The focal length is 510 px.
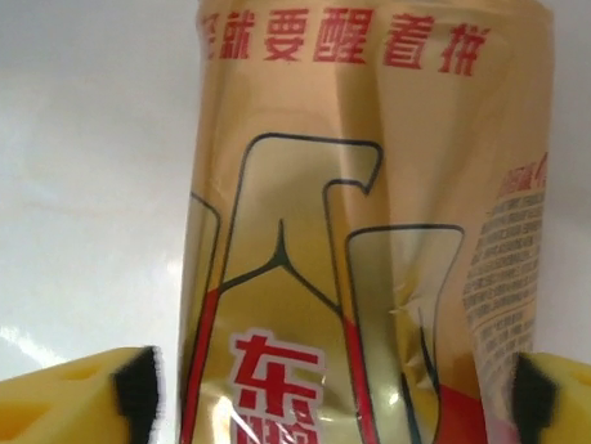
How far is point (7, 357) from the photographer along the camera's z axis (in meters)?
0.199

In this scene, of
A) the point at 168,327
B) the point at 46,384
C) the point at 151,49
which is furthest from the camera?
the point at 168,327

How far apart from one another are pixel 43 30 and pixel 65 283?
3.31 inches

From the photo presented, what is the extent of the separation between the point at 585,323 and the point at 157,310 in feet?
0.416

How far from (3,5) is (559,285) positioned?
186 millimetres

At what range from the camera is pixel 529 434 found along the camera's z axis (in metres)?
0.087

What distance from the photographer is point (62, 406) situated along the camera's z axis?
72 mm

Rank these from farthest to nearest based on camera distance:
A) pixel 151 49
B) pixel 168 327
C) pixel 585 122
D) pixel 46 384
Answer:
pixel 168 327 > pixel 151 49 > pixel 585 122 > pixel 46 384

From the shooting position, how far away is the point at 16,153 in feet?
0.574

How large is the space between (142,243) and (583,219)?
0.422 ft

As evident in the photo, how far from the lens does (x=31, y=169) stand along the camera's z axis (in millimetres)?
174

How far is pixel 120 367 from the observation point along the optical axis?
8.4 centimetres

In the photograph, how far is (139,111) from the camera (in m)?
0.155

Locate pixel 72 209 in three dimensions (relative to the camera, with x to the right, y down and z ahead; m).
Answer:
(-0.074, -0.004, 0.172)

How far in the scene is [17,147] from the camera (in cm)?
17.4

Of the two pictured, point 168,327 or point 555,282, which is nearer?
point 555,282

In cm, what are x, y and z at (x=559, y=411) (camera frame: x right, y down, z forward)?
(4.0, 2.9, 7.6)

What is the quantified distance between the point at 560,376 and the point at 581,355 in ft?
0.198

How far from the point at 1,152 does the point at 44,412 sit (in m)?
0.133

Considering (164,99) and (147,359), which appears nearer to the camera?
(147,359)

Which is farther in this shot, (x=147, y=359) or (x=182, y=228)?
(x=182, y=228)

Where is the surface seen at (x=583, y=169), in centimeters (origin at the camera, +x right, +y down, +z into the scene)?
(7.0, -1.3, 11.7)

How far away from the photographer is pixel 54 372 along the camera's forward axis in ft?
0.272
